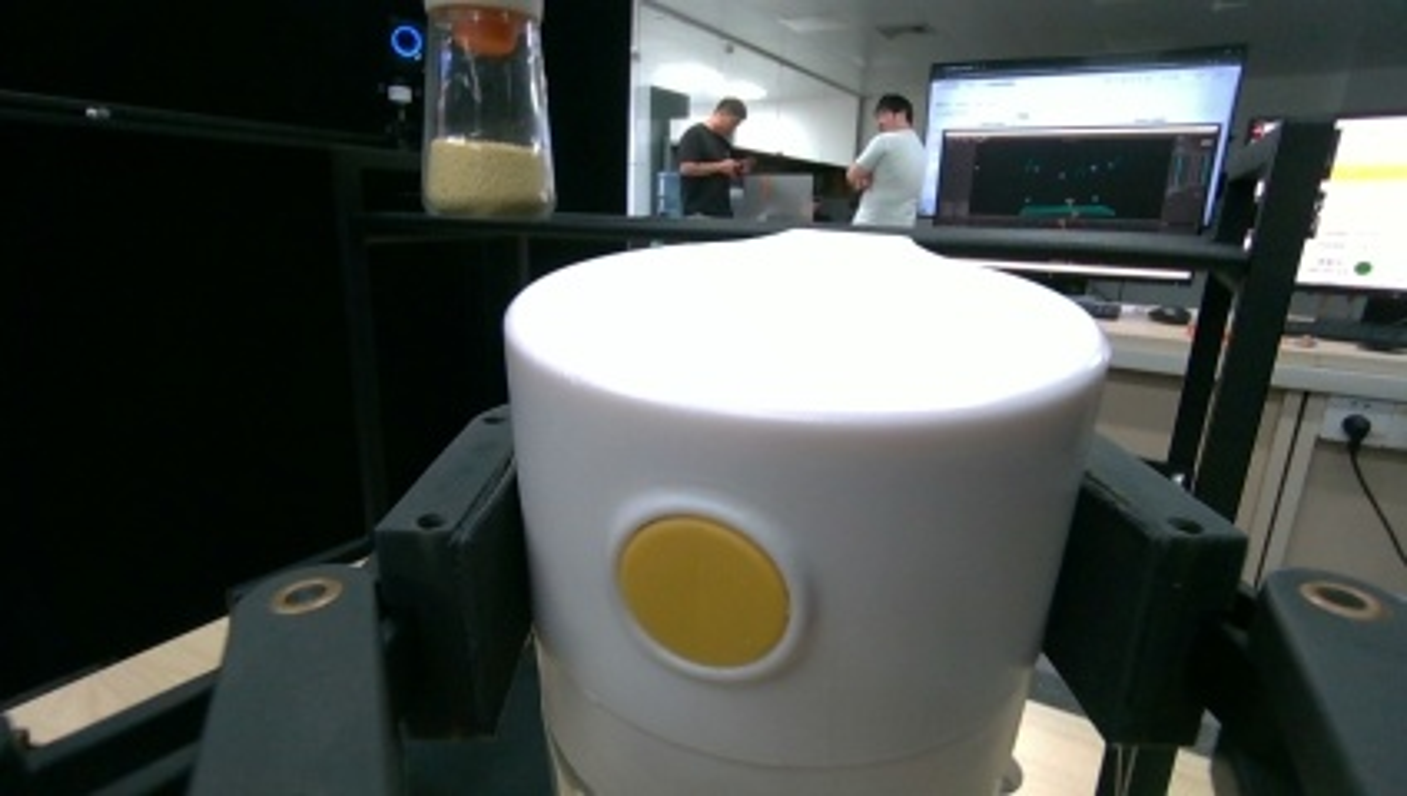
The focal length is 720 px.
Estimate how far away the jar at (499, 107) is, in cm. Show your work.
Actual size ≈ 5.4 cm
Edge pixels: (426, 107), (545, 107)
Apparent size = 545 - 426 = 119 px
Distance = focal length · actual size / apparent size = 720 · 5.4 / 119 = 32.7 cm
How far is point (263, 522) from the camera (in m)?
1.250
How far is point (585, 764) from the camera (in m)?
0.074
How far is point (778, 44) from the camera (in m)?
5.070
